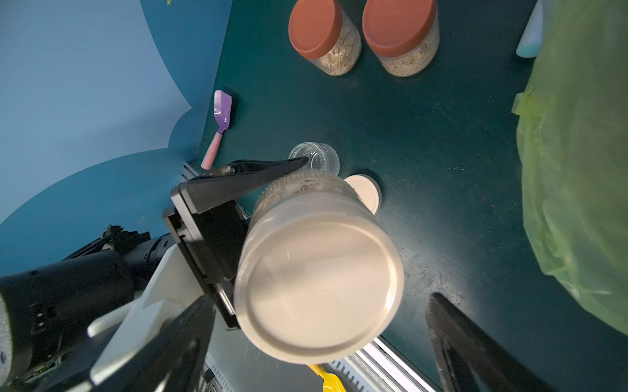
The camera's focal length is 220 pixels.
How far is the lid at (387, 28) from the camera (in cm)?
24.6
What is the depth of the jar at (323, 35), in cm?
31.0
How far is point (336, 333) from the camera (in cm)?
10.6
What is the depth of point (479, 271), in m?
0.32
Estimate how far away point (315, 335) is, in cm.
10.6
